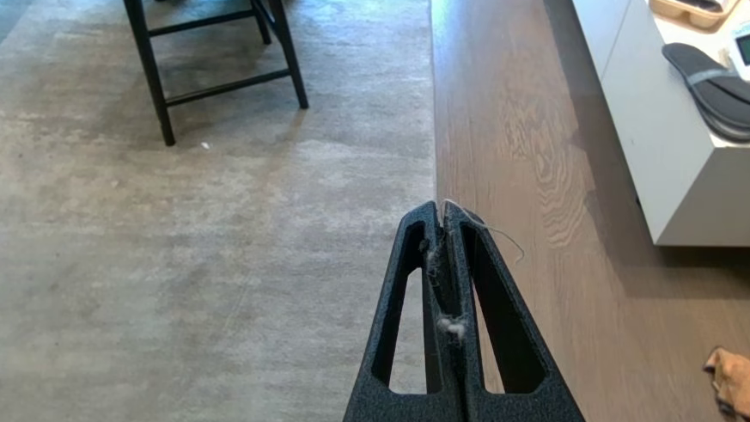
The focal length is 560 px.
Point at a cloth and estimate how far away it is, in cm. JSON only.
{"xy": [739, 383], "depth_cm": 108.9}
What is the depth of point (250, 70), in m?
1.772
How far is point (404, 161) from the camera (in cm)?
153.9
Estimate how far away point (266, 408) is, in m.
1.121
